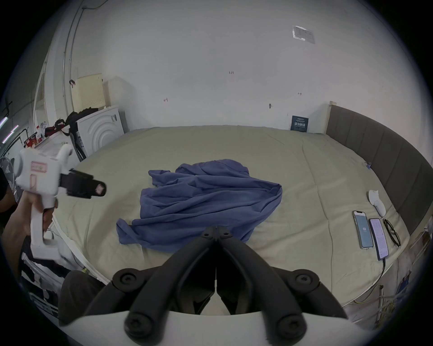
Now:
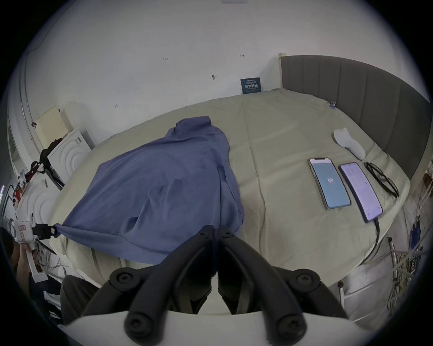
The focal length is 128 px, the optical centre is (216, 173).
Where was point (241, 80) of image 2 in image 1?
[293, 117]
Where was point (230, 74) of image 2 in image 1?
[284, 108]
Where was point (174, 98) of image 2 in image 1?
[227, 113]
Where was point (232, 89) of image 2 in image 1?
[282, 122]
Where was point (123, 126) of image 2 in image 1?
[166, 121]
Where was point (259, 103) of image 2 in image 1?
[313, 147]
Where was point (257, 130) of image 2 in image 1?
[319, 177]
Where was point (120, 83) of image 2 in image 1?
[178, 78]
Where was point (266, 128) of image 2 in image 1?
[325, 177]
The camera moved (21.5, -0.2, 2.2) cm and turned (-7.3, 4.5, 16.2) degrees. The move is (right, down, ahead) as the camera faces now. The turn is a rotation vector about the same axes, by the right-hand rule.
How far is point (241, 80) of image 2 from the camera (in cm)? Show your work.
In image 1: (293, 117)
Lens distortion: too large to triangulate
Depth ≈ 89.0 cm
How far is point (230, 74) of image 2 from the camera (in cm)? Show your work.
In image 1: (284, 108)
Lens distortion: too large to triangulate
Depth ≈ 85.5 cm
